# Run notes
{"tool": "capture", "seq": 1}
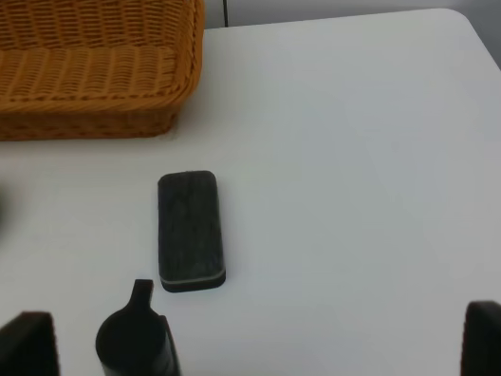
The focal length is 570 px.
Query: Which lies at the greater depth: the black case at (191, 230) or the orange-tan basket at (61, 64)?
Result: the orange-tan basket
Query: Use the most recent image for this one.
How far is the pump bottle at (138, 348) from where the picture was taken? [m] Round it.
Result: about 0.25 meters
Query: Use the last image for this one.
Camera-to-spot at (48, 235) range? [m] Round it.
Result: about 0.47 meters
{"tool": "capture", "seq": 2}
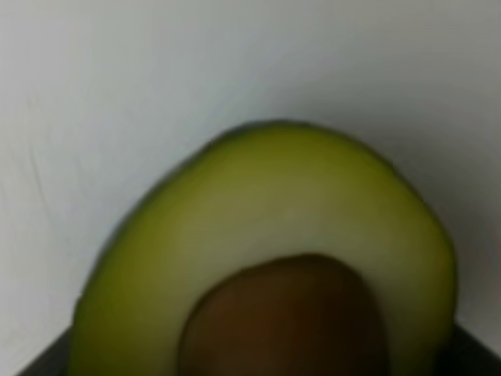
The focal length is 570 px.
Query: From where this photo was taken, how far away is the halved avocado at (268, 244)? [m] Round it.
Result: about 0.08 meters
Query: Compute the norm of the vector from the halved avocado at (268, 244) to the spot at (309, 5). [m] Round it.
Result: about 0.06 meters
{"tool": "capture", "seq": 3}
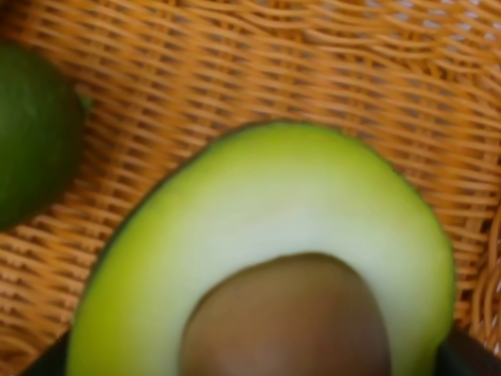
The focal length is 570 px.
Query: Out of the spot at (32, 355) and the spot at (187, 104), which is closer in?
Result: the spot at (32, 355)
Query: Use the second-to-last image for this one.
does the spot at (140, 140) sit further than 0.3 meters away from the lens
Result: no
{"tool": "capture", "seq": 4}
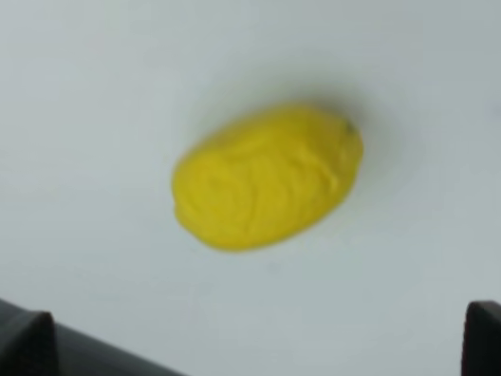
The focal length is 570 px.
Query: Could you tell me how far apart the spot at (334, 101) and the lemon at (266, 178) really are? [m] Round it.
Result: about 0.07 meters
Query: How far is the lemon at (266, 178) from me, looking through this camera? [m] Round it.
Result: about 0.21 meters
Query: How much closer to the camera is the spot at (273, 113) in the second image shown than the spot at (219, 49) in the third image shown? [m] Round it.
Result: 0.08 meters
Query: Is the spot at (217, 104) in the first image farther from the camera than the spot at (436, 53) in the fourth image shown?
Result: yes
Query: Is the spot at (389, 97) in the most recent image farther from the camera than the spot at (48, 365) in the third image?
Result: yes
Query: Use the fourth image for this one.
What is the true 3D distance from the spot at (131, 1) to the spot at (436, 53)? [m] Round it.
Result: about 0.14 meters
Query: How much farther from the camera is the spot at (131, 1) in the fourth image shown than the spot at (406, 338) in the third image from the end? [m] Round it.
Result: 0.17 meters
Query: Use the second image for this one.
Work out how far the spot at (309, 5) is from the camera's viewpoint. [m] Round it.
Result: about 0.12 meters
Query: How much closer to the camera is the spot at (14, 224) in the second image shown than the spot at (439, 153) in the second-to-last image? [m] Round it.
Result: 0.07 meters
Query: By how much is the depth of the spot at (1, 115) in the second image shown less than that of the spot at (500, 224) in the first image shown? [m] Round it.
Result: 0.34 meters
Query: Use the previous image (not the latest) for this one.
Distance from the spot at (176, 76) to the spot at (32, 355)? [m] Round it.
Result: about 0.12 meters
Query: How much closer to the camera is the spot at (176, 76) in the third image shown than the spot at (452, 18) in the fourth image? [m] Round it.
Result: 0.05 meters
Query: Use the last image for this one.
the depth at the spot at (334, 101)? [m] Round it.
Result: about 0.26 meters
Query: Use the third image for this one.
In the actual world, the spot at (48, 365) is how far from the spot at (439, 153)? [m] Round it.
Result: about 0.15 meters
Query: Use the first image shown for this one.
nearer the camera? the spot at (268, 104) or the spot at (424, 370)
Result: the spot at (424, 370)
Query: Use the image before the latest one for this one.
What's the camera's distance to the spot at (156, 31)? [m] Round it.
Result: about 0.20 meters
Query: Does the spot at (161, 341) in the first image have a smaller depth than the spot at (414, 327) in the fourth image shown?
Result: yes
